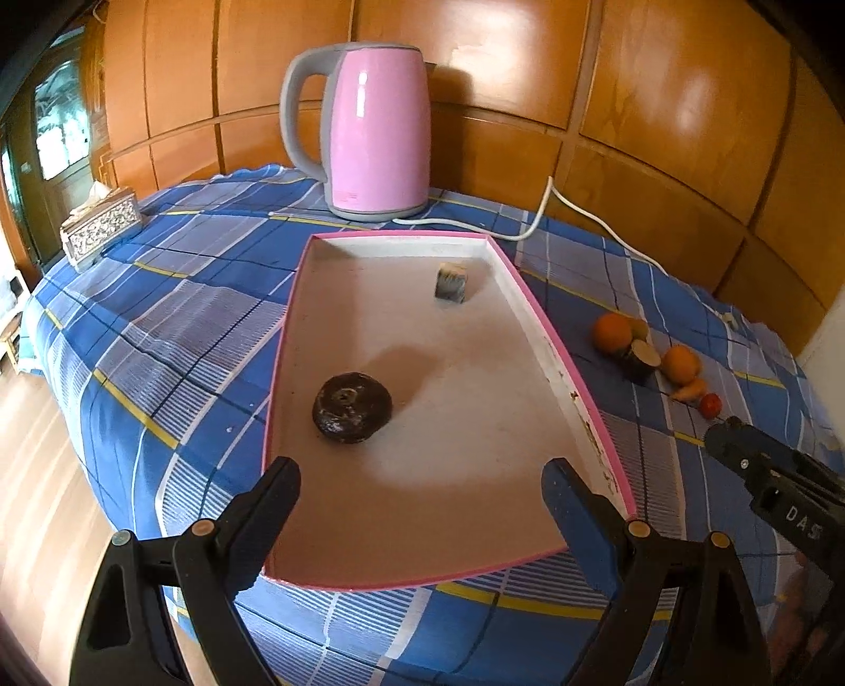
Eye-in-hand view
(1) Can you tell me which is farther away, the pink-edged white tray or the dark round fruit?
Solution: pink-edged white tray
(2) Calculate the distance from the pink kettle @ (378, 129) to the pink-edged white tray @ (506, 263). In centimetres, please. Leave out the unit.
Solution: 21.7
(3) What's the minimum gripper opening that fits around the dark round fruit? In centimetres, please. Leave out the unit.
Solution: 4.3
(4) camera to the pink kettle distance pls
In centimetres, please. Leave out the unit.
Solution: 29.6
